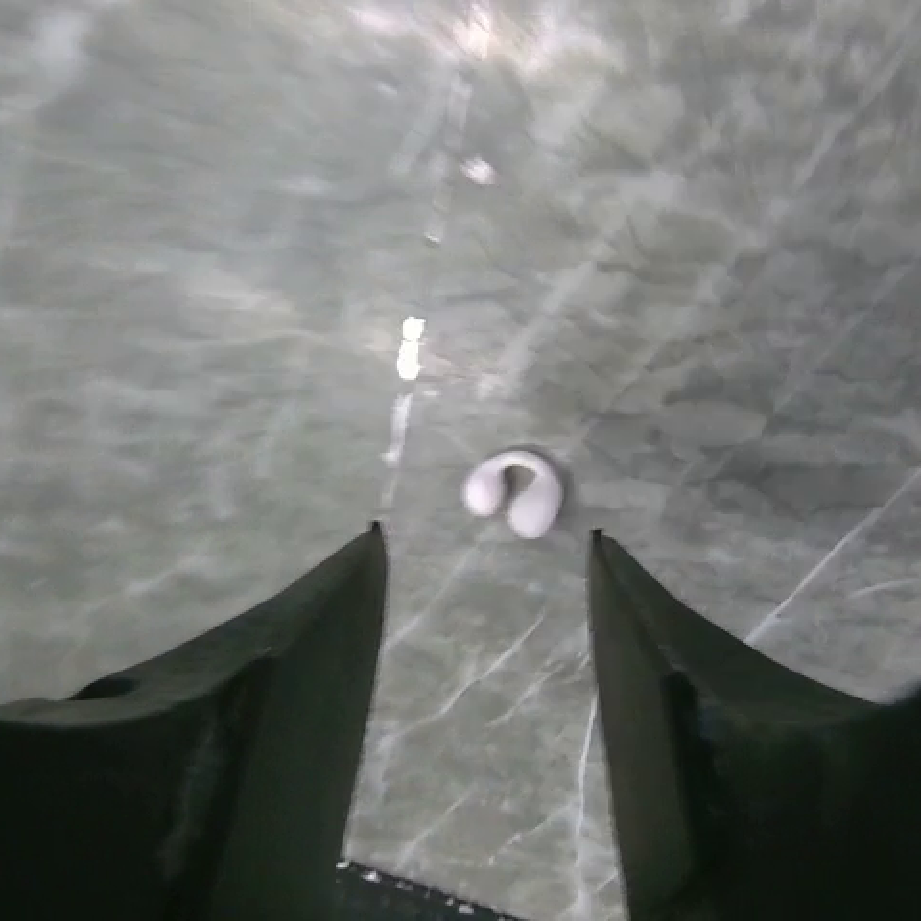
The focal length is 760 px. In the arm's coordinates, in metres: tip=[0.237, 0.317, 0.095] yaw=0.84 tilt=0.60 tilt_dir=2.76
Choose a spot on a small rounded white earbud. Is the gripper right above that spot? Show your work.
Small rounded white earbud: pixel (532, 513)
Where the gripper would land: (553, 443)
Gap right in the picture ~ -0.006 m
Gap up in the picture ~ -0.022 m
Picture right, in the arm's axes = (cos(yaw), sin(yaw)) = (cos(0.84), sin(0.84)) = (0.667, 0.745)
Picture up, in the arm's axes = (-sin(yaw), cos(yaw)) = (-0.745, 0.667)
Move = gap right * picture right + gap up * picture up = -0.006 * (0.667, 0.745) + (-0.022) * (-0.745, 0.667) = (0.012, -0.019) m
Target = tip + move = (0.237, 0.317) + (0.012, -0.019) = (0.249, 0.298) m
Distance to move = sqrt(0.012**2 + (-0.019)**2) = 0.022 m
Lined up (within 0.02 m)? 0.022 >= 0.02, so no
